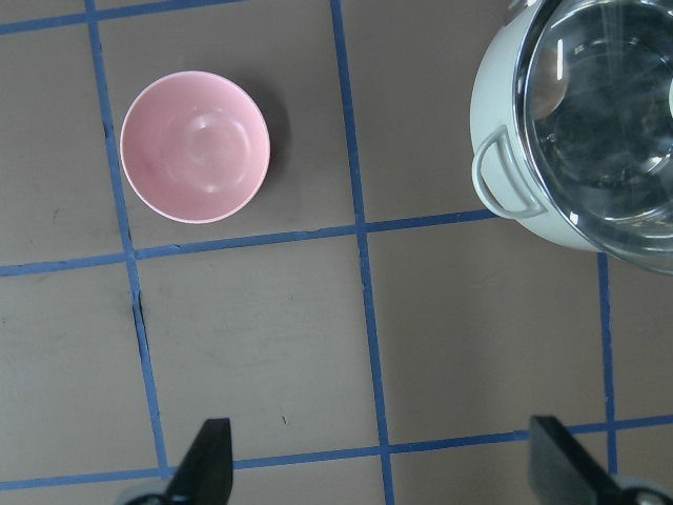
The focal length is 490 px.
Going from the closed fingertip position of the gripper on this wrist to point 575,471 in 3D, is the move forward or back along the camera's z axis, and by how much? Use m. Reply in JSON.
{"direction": "back", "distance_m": 0.045}

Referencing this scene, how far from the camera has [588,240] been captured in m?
0.366

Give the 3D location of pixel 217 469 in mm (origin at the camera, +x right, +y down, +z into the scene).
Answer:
(-33, 58, 130)

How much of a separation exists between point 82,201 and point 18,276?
0.107 metres

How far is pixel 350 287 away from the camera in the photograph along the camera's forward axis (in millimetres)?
501

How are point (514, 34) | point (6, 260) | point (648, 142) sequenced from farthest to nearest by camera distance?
point (6, 260), point (648, 142), point (514, 34)

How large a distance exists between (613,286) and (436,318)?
182 mm

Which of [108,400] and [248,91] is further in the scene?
[108,400]

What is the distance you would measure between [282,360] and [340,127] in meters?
0.246

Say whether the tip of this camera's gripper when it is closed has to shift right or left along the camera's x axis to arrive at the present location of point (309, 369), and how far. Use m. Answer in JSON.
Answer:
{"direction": "left", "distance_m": 0.045}

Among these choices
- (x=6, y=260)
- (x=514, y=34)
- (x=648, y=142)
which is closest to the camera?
(x=514, y=34)

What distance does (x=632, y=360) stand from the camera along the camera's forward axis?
50.2 centimetres

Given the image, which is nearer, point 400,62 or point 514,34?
point 514,34

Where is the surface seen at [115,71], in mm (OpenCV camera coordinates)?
(-224, -179, 482)

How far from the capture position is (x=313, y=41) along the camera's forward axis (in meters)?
0.475

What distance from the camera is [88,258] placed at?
503 mm

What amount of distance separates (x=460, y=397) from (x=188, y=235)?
32.8 centimetres

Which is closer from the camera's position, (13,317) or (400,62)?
(400,62)

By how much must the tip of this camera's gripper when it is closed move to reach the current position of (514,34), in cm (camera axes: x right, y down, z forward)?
(12.2, -22.6, 21.3)

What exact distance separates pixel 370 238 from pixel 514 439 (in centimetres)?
26.2

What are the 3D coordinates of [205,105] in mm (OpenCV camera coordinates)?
(-129, -139, 464)

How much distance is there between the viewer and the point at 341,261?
498 millimetres

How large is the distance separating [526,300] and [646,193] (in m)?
0.147

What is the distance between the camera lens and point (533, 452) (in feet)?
0.470

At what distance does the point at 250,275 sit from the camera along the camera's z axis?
1.644 feet

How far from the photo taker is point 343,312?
504 millimetres

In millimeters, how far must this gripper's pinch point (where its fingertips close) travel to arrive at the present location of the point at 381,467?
401
